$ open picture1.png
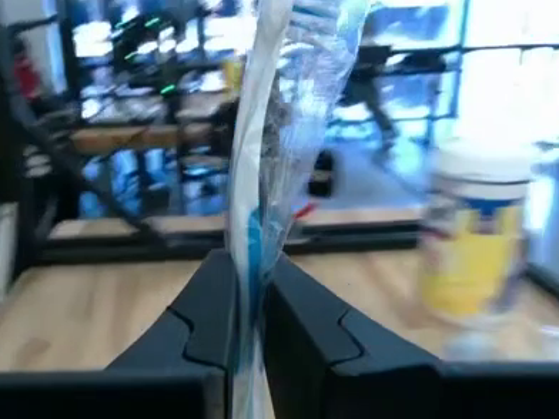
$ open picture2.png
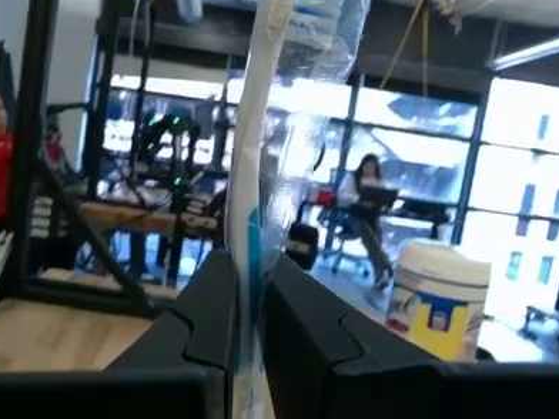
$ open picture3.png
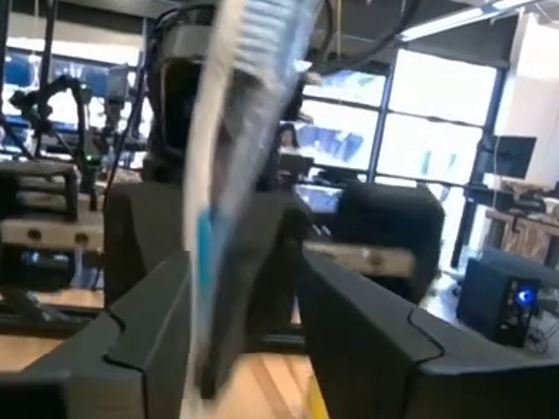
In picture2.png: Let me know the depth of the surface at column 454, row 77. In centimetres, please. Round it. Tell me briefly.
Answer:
Roughly 460 centimeters from the viewpoint.
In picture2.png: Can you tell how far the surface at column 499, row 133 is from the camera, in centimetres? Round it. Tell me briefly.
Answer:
It's 479 centimeters away.
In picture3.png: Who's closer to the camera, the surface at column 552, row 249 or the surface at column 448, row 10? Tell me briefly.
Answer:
The surface at column 552, row 249 is closer.
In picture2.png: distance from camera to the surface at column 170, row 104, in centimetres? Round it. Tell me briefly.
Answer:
I'd say 424 centimeters.
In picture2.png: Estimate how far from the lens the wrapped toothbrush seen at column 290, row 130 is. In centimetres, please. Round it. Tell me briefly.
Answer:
Looks like 11 centimeters.
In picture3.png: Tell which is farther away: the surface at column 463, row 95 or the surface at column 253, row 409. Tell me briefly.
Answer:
Farther: the surface at column 463, row 95
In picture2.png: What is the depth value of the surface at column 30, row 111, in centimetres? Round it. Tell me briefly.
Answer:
The surface at column 30, row 111 sits about 66 centimeters away.
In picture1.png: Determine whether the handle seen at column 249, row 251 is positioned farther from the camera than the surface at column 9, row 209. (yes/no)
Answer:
no
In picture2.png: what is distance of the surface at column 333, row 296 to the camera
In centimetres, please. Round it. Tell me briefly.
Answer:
The surface at column 333, row 296 sits about 8 centimeters away.
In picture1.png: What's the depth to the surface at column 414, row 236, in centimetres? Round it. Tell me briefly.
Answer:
I'd estimate 77 centimeters.
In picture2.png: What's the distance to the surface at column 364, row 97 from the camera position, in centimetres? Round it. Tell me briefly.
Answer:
Depth: 464 centimeters.
